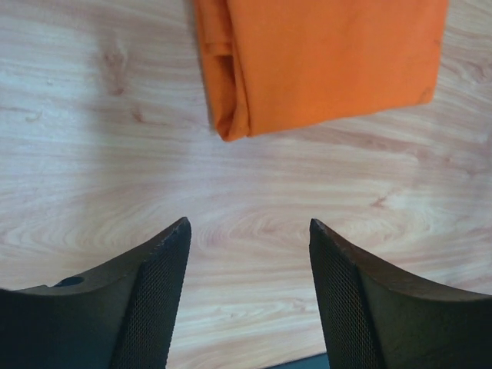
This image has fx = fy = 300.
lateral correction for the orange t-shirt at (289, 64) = Right
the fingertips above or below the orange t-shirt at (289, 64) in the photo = Below
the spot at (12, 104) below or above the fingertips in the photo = Above
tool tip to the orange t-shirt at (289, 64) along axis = 4.5 in
